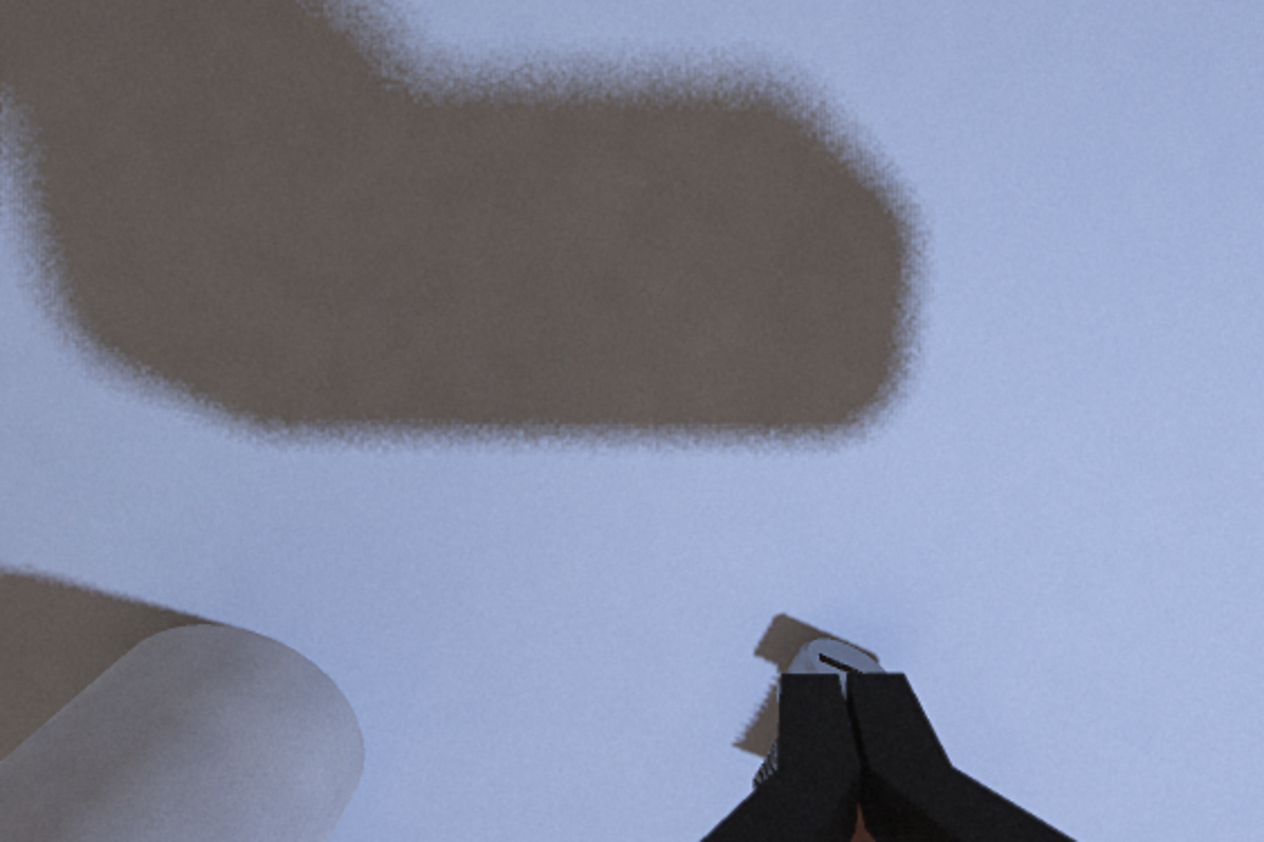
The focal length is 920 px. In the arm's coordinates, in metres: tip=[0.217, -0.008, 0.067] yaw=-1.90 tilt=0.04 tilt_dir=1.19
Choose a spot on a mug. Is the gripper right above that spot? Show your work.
Mug: pixel (169, 786)
Spot straight below the gripper: (801, 464)
Gap right in the picture ≈ -0.143 m
Gap up in the picture ≈ -0.054 m
Picture right, in the arm's axes = (cos(yaw), sin(yaw)) = (cos(-1.90), sin(-1.90)) = (-0.323, -0.946)
Picture up, in the arm's axes = (-sin(yaw), cos(yaw)) = (0.946, -0.323)
Move = gap right × picture right + gap up × picture up = -0.143 × (-0.323, -0.946) + (-0.054) × (0.946, -0.323) = (-0.005, 0.153) m
Goal = tip + move = (0.217, -0.008) + (-0.005, 0.153) = (0.212, 0.145) m
Length of the move = √((-0.005)² + 0.153²) = 0.153 m
Lined up (within 0.02 m)? 0.153 ≥ 0.02, so no
